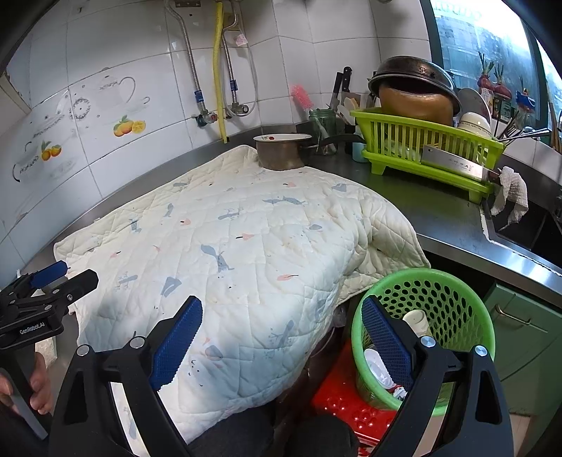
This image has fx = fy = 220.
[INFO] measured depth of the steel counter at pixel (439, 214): 36.8 centimeters.
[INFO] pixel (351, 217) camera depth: 37.8 centimeters.
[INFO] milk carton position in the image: No milk carton in view.
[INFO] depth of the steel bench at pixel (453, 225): 33.6 centimeters.
